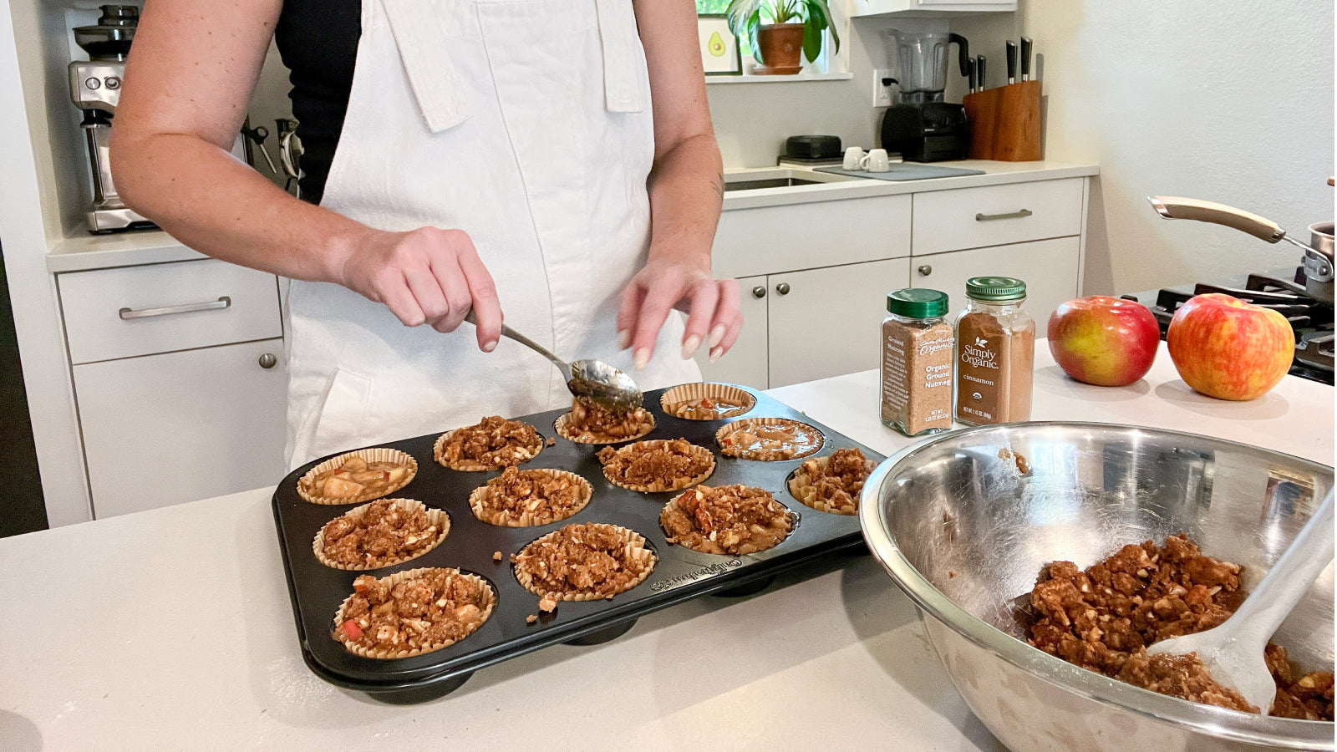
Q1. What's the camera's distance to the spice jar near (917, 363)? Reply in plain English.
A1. From the lens, the spice jar near (917, 363) is about 31.0 inches away.

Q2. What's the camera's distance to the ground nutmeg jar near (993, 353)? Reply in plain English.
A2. From the lens, the ground nutmeg jar near (993, 353) is about 31.2 inches away.

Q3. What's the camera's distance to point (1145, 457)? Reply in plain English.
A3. From the lens, point (1145, 457) is about 24.6 inches away.

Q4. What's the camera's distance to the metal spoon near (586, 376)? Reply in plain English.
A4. From the lens, the metal spoon near (586, 376) is about 32.5 inches away.

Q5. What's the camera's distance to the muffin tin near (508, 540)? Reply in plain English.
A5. From the lens, the muffin tin near (508, 540) is about 26.1 inches away.

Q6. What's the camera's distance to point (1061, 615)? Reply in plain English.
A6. From the lens, point (1061, 615) is about 23.0 inches away.

